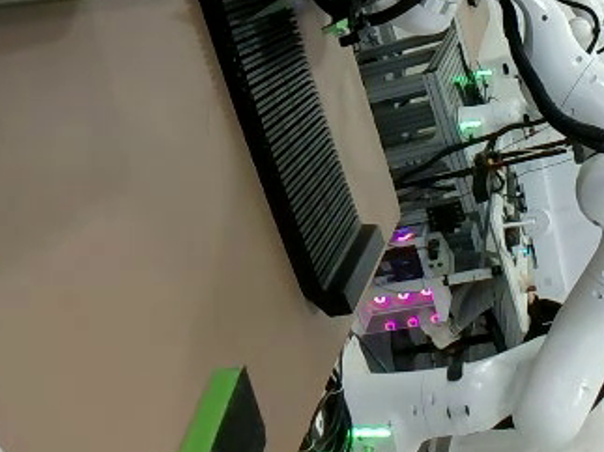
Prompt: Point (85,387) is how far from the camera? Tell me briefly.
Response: Relative to the camera, point (85,387) sits at a depth of 0.43 metres.

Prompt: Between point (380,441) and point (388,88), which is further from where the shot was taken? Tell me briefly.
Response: Of point (388,88) and point (380,441), the one farther from the camera is point (388,88).

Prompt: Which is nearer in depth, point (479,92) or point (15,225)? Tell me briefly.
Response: Looking at point (479,92) and point (15,225), what sits nearer the lens is point (15,225).

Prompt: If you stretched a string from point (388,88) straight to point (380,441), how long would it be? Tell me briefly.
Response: The distance from point (388,88) to point (380,441) is 1.85 metres.

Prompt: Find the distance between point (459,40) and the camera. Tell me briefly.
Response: From the viewpoint of this photo, point (459,40) is 2.58 metres away.

